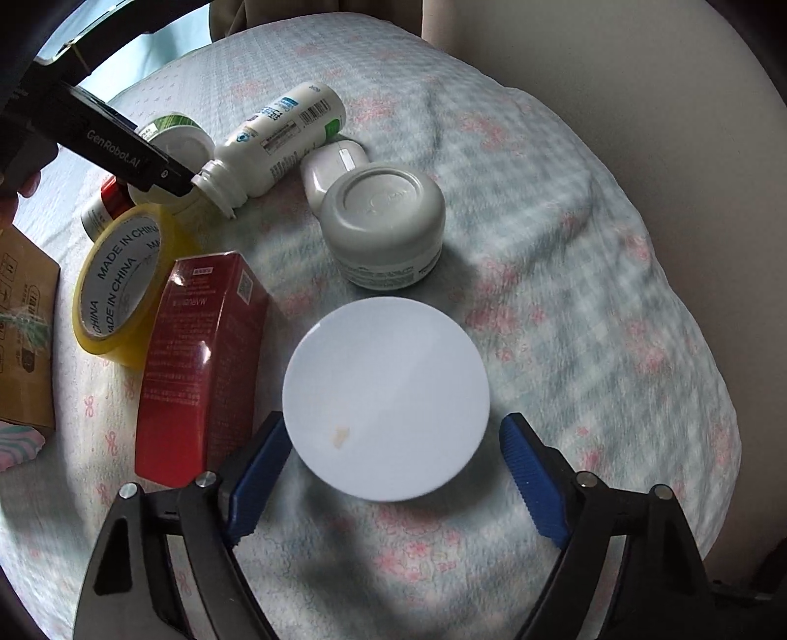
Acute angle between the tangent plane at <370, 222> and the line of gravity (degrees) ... 84
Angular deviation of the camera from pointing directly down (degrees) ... 21
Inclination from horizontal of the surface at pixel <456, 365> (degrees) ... 5
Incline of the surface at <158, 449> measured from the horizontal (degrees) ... 2
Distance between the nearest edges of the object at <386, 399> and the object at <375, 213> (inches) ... 0.8
